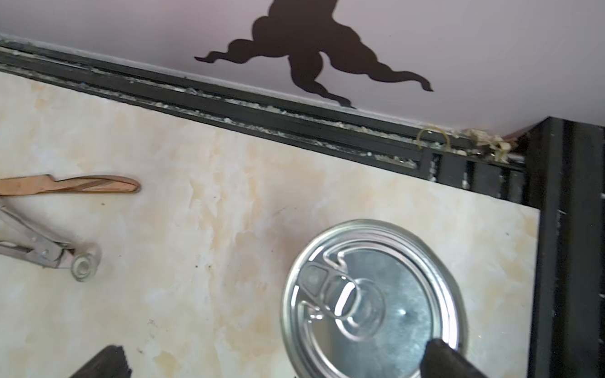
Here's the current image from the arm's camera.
Operator: How far would I have to move to get from point (355, 315) to point (587, 201) in a straight line? [cm] Round it. Return JSON.
Robot: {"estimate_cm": 24}
Operator: Please tell me whether point (129, 85) or point (58, 321) is farther from the camera. Return JSON.
Robot: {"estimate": "point (129, 85)"}
Operator: How do point (224, 281) and point (79, 60) compare, which is closer to the camera? Return JSON.
Robot: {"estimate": "point (224, 281)"}
Operator: hey which is further back, point (587, 201) or point (355, 315)
Return JSON.
Robot: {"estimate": "point (587, 201)"}
